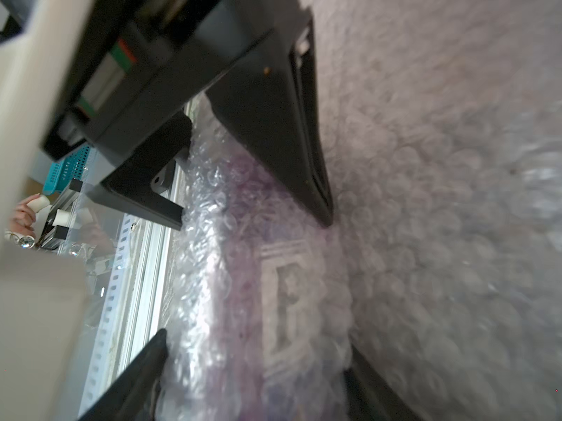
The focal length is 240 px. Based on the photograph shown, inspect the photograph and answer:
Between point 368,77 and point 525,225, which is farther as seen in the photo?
point 368,77

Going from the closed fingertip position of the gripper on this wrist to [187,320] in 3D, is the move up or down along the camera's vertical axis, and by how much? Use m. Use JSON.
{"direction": "up", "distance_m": 0.017}

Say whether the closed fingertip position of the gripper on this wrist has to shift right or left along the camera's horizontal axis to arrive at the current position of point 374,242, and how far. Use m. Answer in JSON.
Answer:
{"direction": "right", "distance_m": 0.050}

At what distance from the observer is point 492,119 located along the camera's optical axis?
9.1 centimetres

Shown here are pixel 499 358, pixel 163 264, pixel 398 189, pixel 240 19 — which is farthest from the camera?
pixel 163 264

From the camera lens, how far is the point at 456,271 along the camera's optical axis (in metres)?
0.09

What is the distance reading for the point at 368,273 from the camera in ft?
0.33

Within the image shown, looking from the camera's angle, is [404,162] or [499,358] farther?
[404,162]

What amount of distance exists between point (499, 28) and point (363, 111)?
0.05 metres

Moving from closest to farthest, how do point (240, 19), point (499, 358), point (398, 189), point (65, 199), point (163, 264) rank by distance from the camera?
point (240, 19) < point (499, 358) < point (398, 189) < point (163, 264) < point (65, 199)

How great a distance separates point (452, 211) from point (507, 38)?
61 millimetres

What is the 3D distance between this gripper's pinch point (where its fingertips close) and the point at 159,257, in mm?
156

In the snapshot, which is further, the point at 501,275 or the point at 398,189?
the point at 398,189

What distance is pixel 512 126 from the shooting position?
8.8cm

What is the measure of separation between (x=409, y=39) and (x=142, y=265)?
26.4cm

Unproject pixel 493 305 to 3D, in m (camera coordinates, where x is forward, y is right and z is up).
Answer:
(0.079, 0.061, -0.026)

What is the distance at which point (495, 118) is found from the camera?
0.298 feet

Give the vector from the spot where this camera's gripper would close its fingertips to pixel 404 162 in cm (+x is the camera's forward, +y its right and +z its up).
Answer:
(0.9, 6.2, 6.8)

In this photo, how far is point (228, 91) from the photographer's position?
0.07m

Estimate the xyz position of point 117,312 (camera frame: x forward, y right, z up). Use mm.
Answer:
(235, -177, -103)

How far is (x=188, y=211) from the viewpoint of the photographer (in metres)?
0.09

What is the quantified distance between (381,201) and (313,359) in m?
0.06

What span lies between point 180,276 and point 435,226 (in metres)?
0.09

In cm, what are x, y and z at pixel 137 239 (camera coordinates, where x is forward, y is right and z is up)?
(25.3, -16.7, -3.2)

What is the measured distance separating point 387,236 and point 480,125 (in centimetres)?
4.7

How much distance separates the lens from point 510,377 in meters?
0.07

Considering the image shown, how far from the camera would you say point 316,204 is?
9.5 cm
